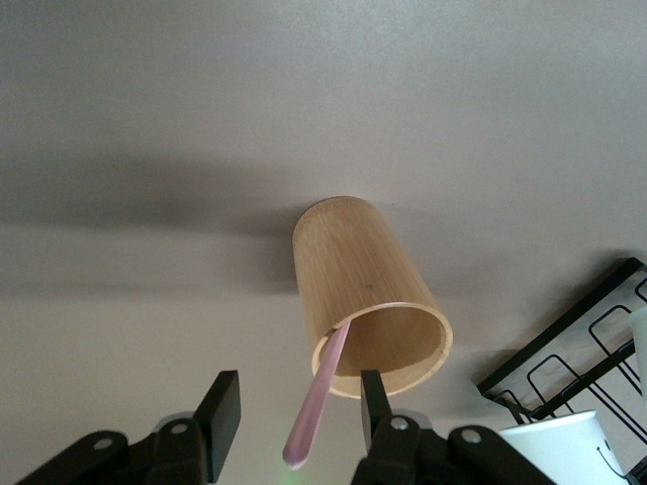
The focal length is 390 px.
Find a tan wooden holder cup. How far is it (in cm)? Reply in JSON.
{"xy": [358, 277], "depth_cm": 21.9}
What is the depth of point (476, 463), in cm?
9.5
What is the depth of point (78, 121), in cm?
24.3
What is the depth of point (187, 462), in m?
0.09
